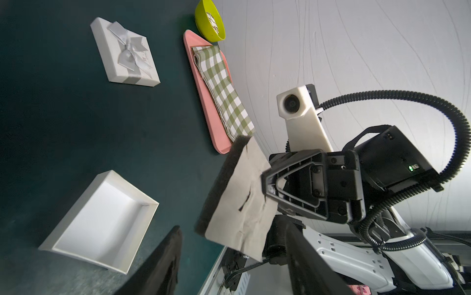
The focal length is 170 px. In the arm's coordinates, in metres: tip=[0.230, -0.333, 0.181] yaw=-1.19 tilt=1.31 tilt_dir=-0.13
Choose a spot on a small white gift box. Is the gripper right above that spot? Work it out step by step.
Small white gift box: at (123, 47)
Where the gripper would land: (218, 236)
Error right in the picture ≈ -0.051 m
Error up in the picture ≈ 0.217 m
Picture right, in the arm's axes = (cos(yaw), sin(yaw)) = (cos(-1.19), sin(-1.19)) = (0.372, -0.928)
Picture up, in the arm's axes = (-sin(yaw), cos(yaw)) = (0.928, 0.372)
Move = error right × picture right + error up × picture up = -0.051 × (0.372, -0.928) + 0.217 × (0.928, 0.372) = (0.182, 0.128) m
Goal = tip + move = (0.230, -0.333) + (0.182, 0.128) = (0.412, -0.205) m
Length of the move = √(0.182² + 0.128²) = 0.223 m
Lined up (within 0.02 m)? 0.223 ≥ 0.02, so no
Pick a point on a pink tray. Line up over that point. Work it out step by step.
Pink tray: at (221, 141)
Where the gripper would land: (218, 236)
Error right in the picture ≈ 0.225 m
Error up in the picture ≈ 0.224 m
Picture right, in the arm's axes = (cos(yaw), sin(yaw)) = (cos(-1.19), sin(-1.19)) = (0.372, -0.928)
Picture up, in the arm's axes = (-sin(yaw), cos(yaw)) = (0.928, 0.372)
Move = error right × picture right + error up × picture up = 0.225 × (0.372, -0.928) + 0.224 × (0.928, 0.372) = (0.292, -0.125) m
Goal = tip + move = (0.230, -0.333) + (0.292, -0.125) = (0.522, -0.458) m
Length of the move = √(0.292² + (-0.125)²) = 0.318 m
Lined up before moving (within 0.02 m)? 0.318 ≥ 0.02, so no
